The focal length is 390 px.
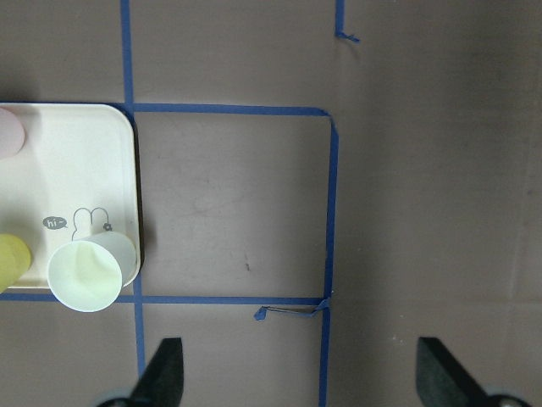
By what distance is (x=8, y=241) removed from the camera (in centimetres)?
44.9

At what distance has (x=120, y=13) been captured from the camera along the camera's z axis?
435 millimetres

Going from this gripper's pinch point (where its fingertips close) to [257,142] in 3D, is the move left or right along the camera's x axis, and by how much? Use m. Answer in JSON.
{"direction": "left", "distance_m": 0.031}

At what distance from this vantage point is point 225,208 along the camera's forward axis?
47.7 centimetres

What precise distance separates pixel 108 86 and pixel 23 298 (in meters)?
0.29

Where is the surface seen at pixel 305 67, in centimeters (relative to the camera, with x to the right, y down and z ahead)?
(3.7, -15.8, 45.0)

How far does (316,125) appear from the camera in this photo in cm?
46.2

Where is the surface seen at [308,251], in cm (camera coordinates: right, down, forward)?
(4.4, 5.8, 48.9)

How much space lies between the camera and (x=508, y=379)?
52.9 centimetres

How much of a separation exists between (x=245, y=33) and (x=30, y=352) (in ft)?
1.57

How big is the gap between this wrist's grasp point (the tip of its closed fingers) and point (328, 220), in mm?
330

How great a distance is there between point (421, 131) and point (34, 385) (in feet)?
1.93

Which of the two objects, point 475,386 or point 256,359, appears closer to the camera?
point 475,386

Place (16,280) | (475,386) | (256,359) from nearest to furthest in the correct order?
(475,386), (16,280), (256,359)

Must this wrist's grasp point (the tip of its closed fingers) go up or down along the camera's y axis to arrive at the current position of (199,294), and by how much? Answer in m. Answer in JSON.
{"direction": "down", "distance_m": 0.055}

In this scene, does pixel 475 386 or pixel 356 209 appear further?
pixel 356 209

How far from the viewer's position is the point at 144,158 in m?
0.46

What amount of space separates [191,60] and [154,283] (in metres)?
0.27

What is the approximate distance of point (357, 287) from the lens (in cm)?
49.9

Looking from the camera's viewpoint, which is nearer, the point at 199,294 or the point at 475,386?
the point at 475,386

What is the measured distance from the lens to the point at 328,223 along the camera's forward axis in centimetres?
48.3

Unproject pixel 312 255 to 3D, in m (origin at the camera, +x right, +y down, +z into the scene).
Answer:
(0.049, 0.063, 0.490)

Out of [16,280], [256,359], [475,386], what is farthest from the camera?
[256,359]

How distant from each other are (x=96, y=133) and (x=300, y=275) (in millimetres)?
297

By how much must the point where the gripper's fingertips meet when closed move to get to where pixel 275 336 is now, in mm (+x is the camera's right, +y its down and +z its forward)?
(-9, 112, 348)

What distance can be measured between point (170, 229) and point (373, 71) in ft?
1.00

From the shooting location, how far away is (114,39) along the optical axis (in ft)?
1.44
